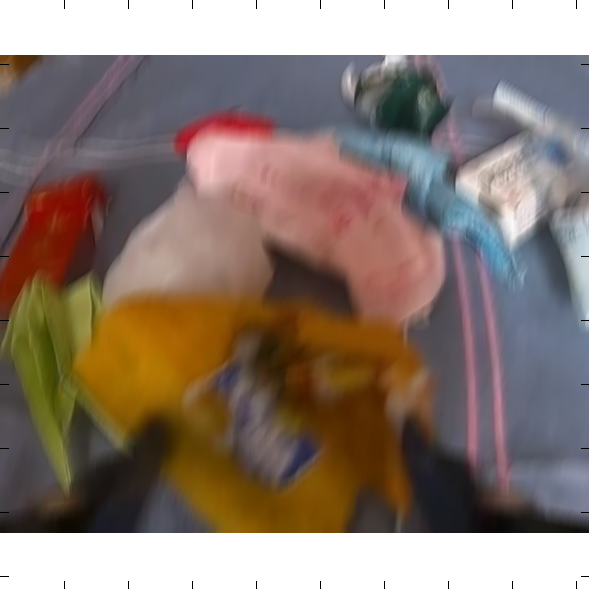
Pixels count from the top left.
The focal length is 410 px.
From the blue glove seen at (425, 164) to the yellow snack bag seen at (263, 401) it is 6.7 inches.
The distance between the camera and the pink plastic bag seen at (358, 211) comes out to 7.2 inches.
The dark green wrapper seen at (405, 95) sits 9.2 inches from the camera.
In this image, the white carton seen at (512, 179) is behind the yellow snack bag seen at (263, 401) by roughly 3.3 inches.
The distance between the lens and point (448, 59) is 14.4 inches.
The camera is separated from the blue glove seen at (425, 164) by 8.8 inches.
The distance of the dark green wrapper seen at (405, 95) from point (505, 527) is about 9.5 inches.
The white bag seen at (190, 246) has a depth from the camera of 6.2 inches.
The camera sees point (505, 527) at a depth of 2.6 inches.
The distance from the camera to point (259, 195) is 7.7 inches.
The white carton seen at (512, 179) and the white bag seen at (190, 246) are 7.1 inches apart.
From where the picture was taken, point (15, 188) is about 11.7 inches away.
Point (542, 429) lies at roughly 6.1 inches from the camera.
